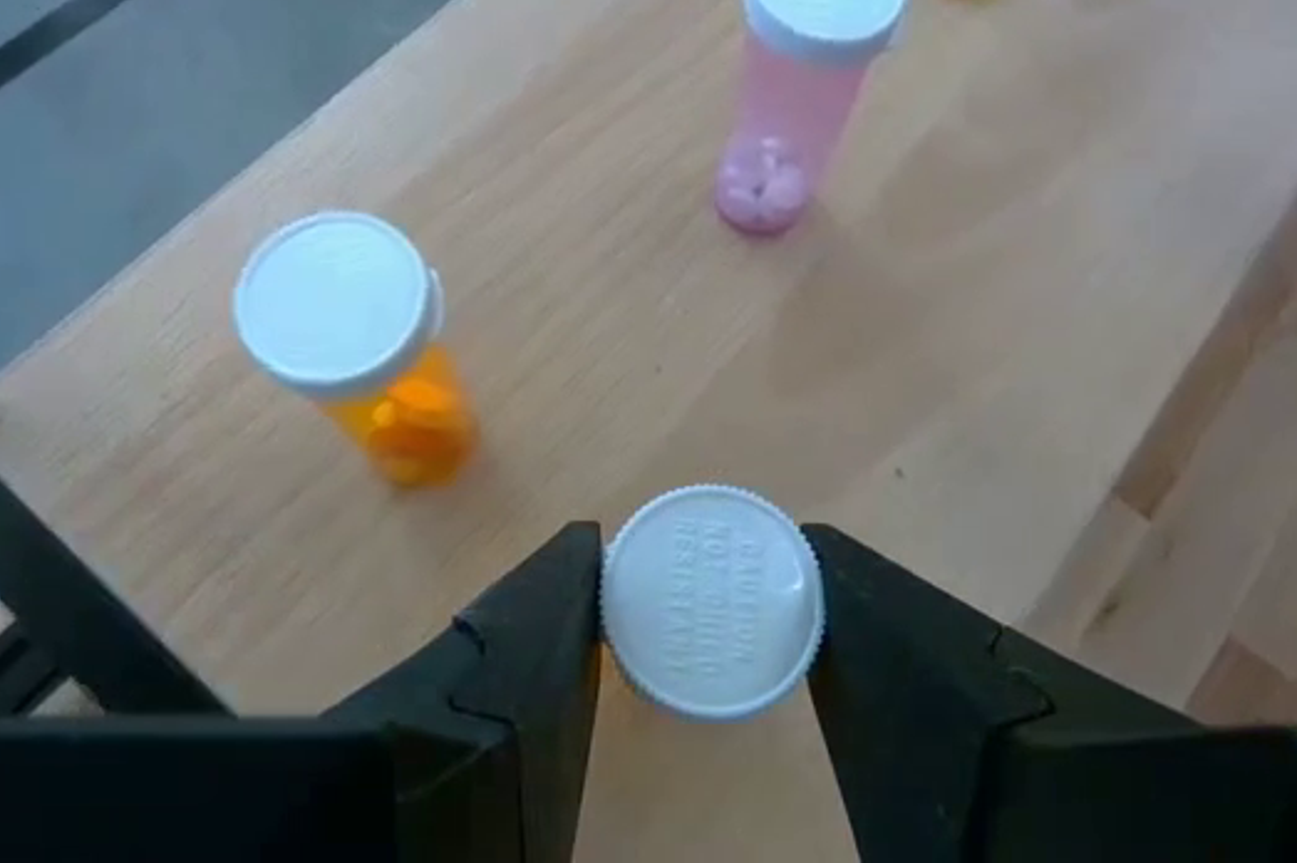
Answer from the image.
Operator: Suppose the yellow bottle @ x=340, y=288 is rotated so it points at the white cap @ x=710, y=569. Does it then point right or left in the camera's view?
Robot: right
Operator: From the camera's angle, does the white cap @ x=710, y=569 head right if it's pushed away from the yellow bottle @ x=340, y=288?
Robot: yes
Operator: Suppose you tipped the photo onto its side so its top edge faced right. Which of the yellow bottle @ x=340, y=288 or the white cap @ x=710, y=569 would sit nearer the right edge?
Robot: the yellow bottle
Operator: If your eyes travel down the frame, which of the white cap @ x=710, y=569 or the yellow bottle @ x=340, y=288 is the final one they meet?
Robot: the white cap
